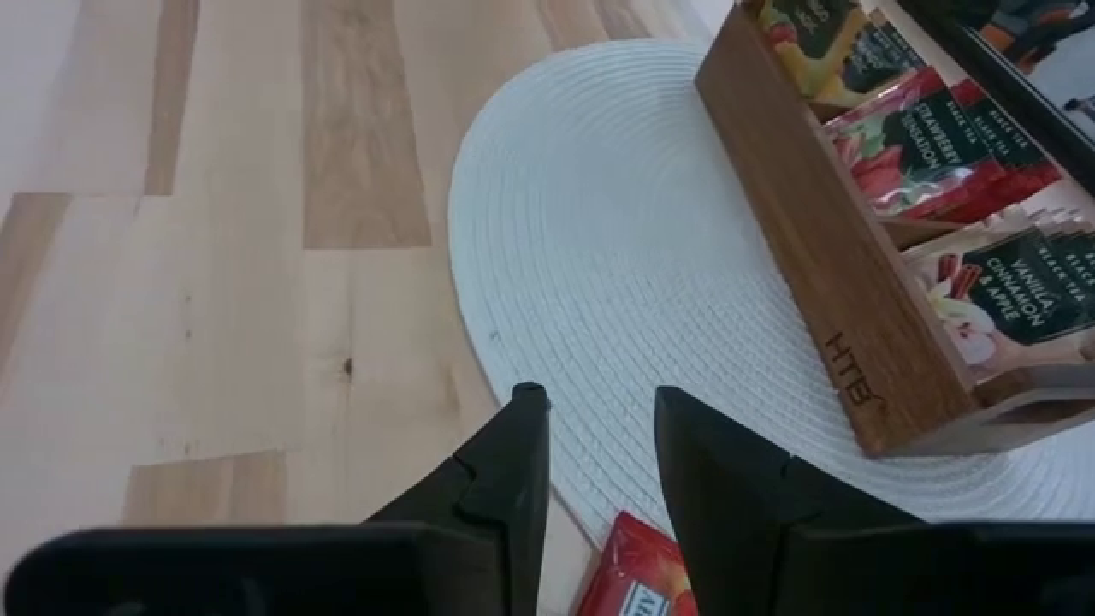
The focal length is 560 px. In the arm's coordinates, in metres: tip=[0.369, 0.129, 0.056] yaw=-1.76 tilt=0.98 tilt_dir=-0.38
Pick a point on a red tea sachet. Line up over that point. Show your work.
Red tea sachet: at (637, 574)
Spot straight below the gripper: (521, 499)
Gap right in the image ≈ 0.030 m
Gap up in the image ≈ -0.020 m
Image right, in the arm's axes = (cos(yaw), sin(yaw)) = (cos(-1.76), sin(-1.76)) = (-0.188, -0.982)
Image up, in the arm's axes = (-sin(yaw), cos(yaw)) = (0.982, -0.188)
Move = gap right * image right + gap up * image up = 0.030 * (-0.188, -0.982) + (-0.020) * (0.982, -0.188) = (-0.025, -0.026) m
Goal = tip + move = (0.369, 0.129) + (-0.025, -0.026) = (0.344, 0.103) m
Length of the move = sqrt((-0.025)^2 + (-0.026)^2) = 0.036 m
Lined up to begin with (within 0.02 m)? 0.036 >= 0.02, so no
